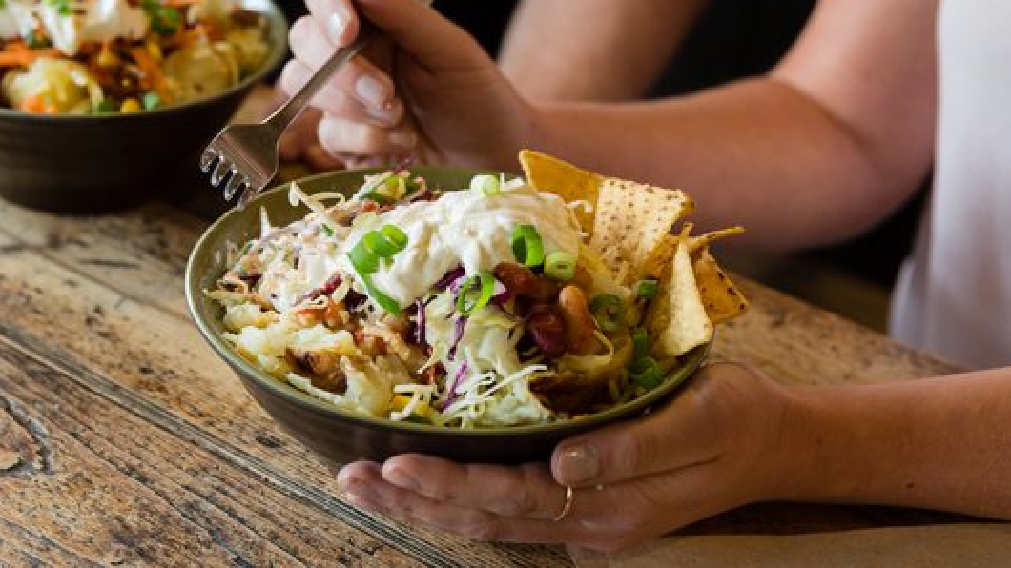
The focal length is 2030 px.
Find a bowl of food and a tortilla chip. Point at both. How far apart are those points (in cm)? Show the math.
Bowl of food: pixel (456, 305), depth ≈ 75.7 cm
Tortilla chip: pixel (681, 309), depth ≈ 77.4 cm
Difference in the image plane ≈ 8.6 cm
Depth difference = 77.4 - 75.7 = 1.7 cm
Straight-line distance = sqrt(difference in the image plane^2 + depth difference^2) = sqrt(8.6^2 + 1.7^2) = 8.8 cm
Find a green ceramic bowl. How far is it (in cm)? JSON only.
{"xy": [346, 424], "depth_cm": 74.1}
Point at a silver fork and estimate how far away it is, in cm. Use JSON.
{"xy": [264, 138], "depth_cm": 89.9}
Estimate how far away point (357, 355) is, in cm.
76.5
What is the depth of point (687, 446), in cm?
75.7
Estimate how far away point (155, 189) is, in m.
1.033
